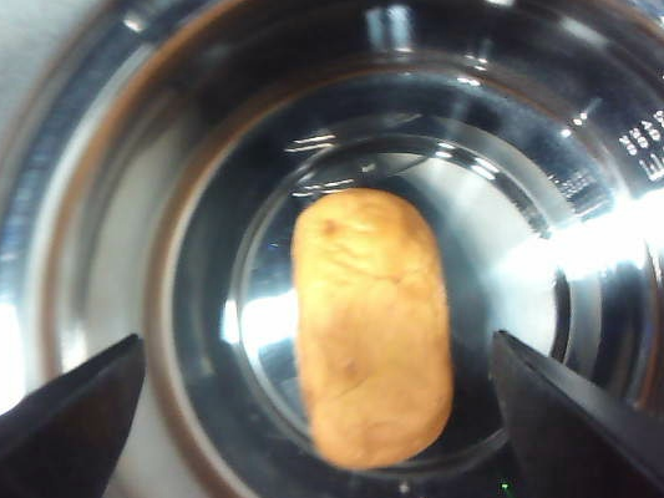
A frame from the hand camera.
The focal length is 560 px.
Query: Is the breadth of the potato smaller than 10 centimetres?
1. Yes 2. No
Result: 1.
Query: The potato is how far from the camera?
1. 8.4 centimetres 2. 16.8 centimetres
Result: 2.
Query: How long is the potato at its longest point?
1. 8.7 centimetres 2. 15.1 centimetres
Result: 1.
